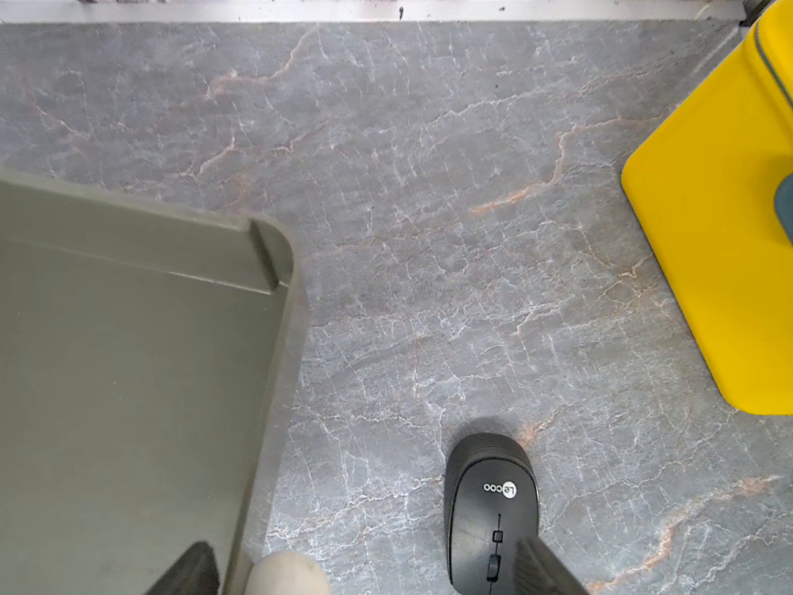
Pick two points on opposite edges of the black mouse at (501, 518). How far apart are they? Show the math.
Actual size ≈ 5.8 cm
Endpoints: (444, 518), (538, 518)
Apparent size = 538 - 444 = 94 px
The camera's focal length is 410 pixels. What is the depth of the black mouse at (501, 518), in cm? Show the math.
Distance from the camera = focal length * actual size / apparent size = 410 * 5.8 / 94 = 25.3 cm
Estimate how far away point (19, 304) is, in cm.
15.5
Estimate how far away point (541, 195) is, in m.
0.341
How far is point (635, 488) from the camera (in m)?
0.292
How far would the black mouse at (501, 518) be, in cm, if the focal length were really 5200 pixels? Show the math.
Distance from the camera = focal length * actual size / apparent size = 5200 * 5.8 / 94 = 320.9 cm
